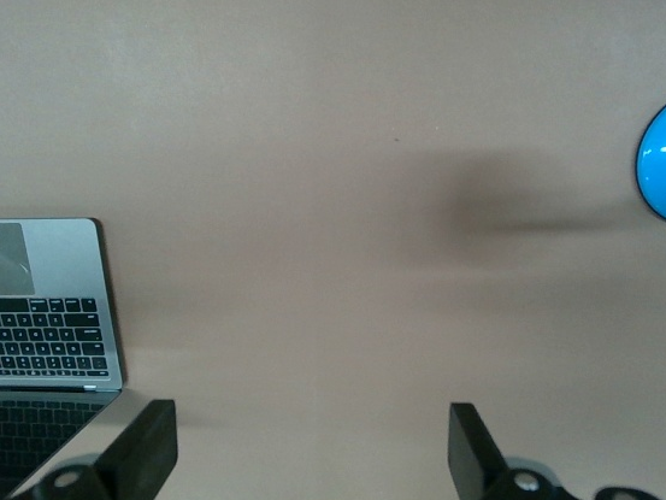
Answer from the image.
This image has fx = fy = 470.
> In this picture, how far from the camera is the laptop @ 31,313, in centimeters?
About 54.9 centimeters.
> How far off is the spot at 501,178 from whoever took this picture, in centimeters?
About 47.5 centimeters.
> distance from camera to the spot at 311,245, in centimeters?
About 50.9 centimeters.
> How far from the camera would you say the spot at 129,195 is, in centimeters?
About 51.1 centimeters.
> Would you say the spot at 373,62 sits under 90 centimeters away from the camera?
Yes.
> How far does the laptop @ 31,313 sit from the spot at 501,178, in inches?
About 21.6 inches.
